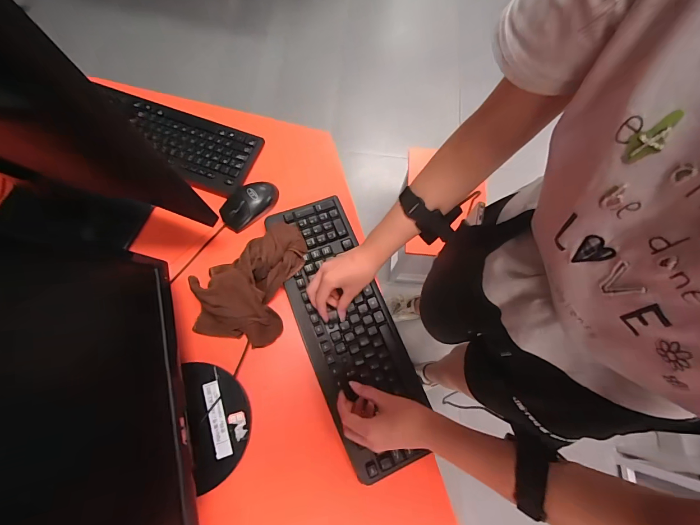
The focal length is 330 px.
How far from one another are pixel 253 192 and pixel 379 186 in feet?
3.435

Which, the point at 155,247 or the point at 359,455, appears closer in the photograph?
the point at 359,455

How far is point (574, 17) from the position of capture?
20.3 centimetres

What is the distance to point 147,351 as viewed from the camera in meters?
0.610

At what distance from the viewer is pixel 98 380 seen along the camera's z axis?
0.567 m

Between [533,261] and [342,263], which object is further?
[342,263]

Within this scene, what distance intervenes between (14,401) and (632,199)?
2.587 feet

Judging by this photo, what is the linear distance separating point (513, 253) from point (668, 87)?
0.214 metres

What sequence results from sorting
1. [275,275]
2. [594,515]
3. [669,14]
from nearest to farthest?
1. [669,14]
2. [594,515]
3. [275,275]

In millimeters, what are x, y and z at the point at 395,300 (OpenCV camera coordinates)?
(176, 148, 1302)

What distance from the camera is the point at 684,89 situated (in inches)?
6.84

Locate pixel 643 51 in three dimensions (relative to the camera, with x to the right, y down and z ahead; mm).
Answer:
(166, -119, 189)

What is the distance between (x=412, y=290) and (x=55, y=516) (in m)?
1.111

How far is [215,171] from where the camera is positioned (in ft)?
2.013

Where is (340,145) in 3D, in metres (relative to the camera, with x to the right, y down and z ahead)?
(-0.069, -0.823, 2.348)

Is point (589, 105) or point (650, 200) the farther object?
point (589, 105)

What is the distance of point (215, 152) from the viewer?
2.073 ft

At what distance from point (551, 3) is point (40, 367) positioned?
0.776 metres

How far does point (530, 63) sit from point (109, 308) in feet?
2.301

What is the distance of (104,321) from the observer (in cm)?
59.4

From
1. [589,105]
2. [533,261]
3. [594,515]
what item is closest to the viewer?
[589,105]

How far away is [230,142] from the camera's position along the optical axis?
2.105ft

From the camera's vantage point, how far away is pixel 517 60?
0.245 meters
